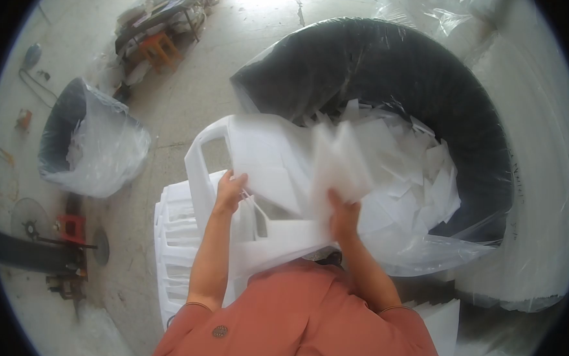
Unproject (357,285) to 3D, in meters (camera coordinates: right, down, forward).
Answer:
(0.154, 0.227, 0.355)

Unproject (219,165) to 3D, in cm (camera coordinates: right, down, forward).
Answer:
(-53.7, -10.3, 157.1)

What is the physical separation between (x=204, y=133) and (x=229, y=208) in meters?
0.334

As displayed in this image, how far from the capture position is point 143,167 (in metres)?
1.592

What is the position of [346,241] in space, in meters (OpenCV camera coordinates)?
(0.131, 0.134, 0.393)

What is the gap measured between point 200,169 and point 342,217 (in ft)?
1.577

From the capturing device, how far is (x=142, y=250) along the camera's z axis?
4.498ft

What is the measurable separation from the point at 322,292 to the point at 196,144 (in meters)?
0.615

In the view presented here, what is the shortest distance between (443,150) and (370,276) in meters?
0.843

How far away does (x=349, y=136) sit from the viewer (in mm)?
350

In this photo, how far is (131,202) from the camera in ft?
4.874

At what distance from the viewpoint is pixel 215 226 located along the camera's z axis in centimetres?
43.5

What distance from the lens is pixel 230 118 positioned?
2.101 ft

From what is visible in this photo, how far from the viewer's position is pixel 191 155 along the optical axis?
66.8 cm

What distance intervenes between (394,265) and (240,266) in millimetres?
559

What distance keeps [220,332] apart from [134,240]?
5.953ft

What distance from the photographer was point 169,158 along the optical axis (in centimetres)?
164.7

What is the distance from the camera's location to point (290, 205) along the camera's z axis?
1.713 feet
